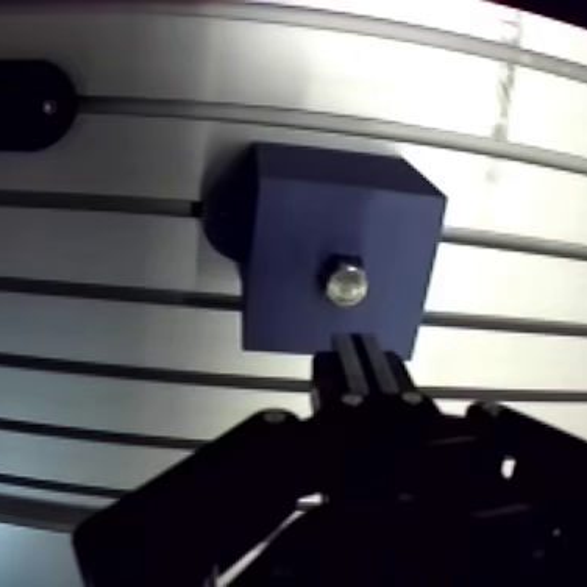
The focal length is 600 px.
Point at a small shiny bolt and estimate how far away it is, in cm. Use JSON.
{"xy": [348, 278], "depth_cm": 23.0}
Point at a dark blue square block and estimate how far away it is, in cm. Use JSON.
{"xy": [348, 205], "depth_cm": 22.3}
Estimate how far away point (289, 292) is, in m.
0.238
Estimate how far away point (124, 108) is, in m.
0.279
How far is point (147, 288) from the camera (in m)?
0.319
